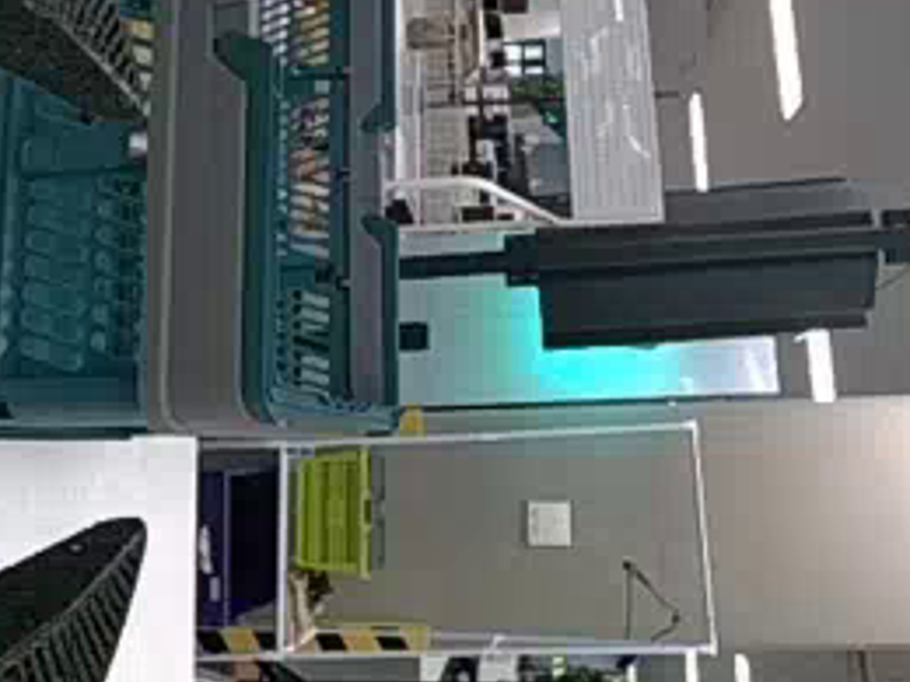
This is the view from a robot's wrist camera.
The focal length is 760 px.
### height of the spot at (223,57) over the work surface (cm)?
Approx. 21.8 cm.

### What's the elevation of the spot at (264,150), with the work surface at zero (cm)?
Approx. 23.9 cm.

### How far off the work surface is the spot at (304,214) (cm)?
Approx. 16.4 cm.

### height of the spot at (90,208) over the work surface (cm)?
Approx. 15.0 cm.

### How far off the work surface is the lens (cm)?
Approx. 36.4 cm.

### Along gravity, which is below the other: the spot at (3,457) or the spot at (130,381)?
The spot at (3,457).

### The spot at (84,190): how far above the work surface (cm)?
Approx. 14.7 cm.

